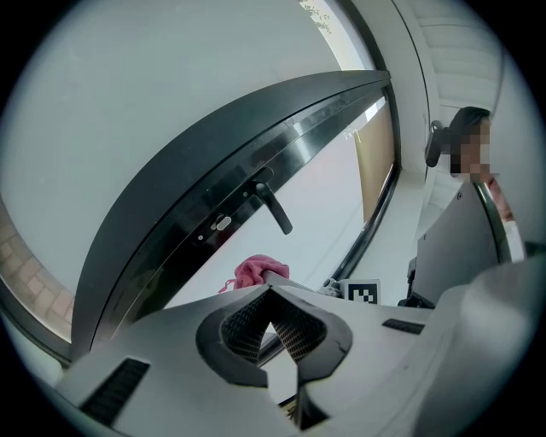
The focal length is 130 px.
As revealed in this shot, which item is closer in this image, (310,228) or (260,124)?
(260,124)

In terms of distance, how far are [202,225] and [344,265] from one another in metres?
0.761

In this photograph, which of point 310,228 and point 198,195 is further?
point 310,228

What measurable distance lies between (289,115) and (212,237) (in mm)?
285

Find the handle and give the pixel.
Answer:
[274,208]

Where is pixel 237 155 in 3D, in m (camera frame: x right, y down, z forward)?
(-0.058, -0.092, 0.190)

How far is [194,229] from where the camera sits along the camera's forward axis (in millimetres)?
204

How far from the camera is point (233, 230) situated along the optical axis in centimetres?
25.8

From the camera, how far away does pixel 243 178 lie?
21.8cm

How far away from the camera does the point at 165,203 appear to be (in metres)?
0.152

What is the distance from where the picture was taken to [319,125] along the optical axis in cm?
27.5

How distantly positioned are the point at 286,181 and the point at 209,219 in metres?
0.184

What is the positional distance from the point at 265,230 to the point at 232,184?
0.147m

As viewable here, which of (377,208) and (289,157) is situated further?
(377,208)

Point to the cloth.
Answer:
(256, 271)

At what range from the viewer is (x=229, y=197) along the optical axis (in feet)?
0.719

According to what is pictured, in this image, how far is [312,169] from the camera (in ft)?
1.171

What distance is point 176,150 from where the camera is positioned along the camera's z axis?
14.1 cm

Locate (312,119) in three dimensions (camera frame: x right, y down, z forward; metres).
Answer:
(0.089, -0.218, 0.255)
